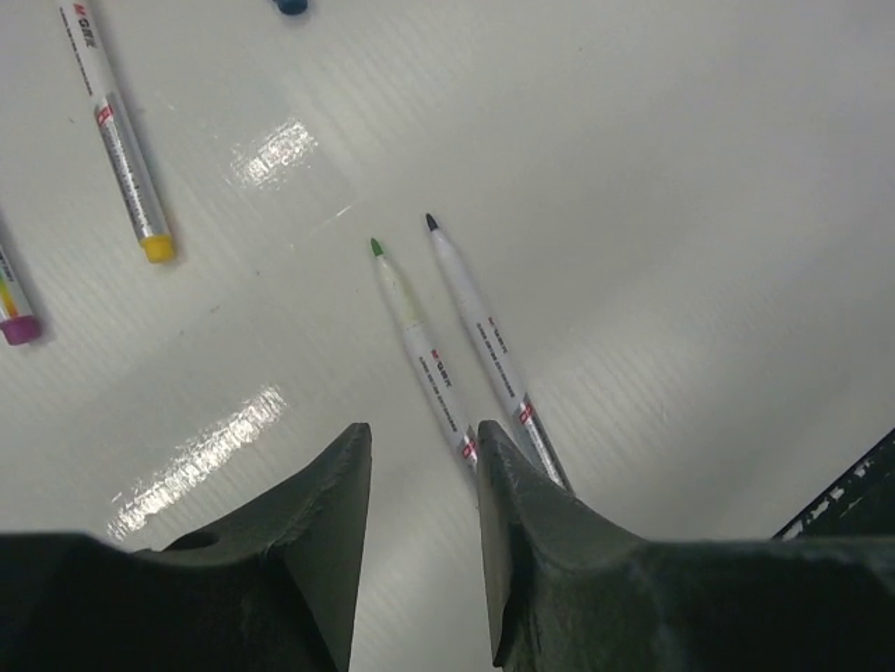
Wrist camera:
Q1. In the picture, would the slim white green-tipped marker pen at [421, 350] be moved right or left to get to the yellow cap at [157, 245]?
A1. left

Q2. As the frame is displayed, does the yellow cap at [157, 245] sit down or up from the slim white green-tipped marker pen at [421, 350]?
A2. up

